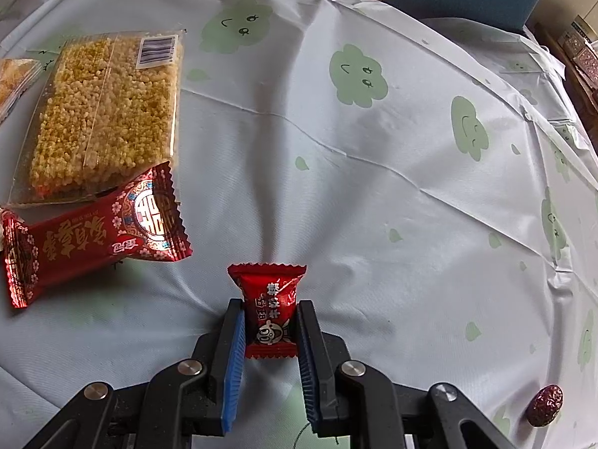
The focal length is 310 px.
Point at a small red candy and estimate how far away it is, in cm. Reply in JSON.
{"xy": [271, 311], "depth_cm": 10.8}
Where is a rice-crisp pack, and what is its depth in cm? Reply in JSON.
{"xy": [106, 118], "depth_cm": 11.2}
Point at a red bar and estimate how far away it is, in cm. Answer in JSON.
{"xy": [96, 236], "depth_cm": 9.5}
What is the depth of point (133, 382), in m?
0.096
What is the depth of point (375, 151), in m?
0.159
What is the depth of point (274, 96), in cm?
15.6
